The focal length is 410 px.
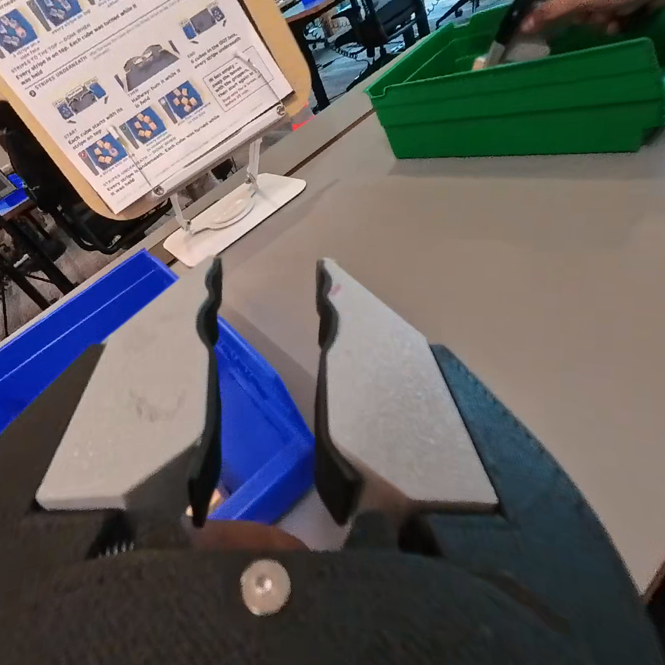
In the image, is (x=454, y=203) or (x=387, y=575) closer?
(x=387, y=575)

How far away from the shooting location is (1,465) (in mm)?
62

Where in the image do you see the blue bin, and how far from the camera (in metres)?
[34,361], 0.381 metres

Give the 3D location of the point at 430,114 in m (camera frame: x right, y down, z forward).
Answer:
(0.110, -0.259, 0.487)

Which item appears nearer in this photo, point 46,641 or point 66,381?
point 46,641

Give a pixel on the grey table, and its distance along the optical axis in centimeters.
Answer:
(524, 313), 32.9 centimeters

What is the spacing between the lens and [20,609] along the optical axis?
0.149ft

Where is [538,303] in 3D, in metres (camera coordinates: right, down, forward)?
(0.147, -0.024, 0.332)

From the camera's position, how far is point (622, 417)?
26.1 centimetres

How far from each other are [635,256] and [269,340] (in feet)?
0.965

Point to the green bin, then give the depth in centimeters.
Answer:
(524,105), 42.4 centimeters

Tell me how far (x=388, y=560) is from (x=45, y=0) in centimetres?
58.7

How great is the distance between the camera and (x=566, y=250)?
14.12 inches

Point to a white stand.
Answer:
(238,219)

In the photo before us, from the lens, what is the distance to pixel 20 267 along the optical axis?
3.043m

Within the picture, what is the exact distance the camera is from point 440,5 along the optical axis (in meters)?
3.874

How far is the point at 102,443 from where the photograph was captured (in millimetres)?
68

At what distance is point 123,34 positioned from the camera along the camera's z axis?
413mm

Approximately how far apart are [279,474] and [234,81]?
1.557ft

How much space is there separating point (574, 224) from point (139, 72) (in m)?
0.478
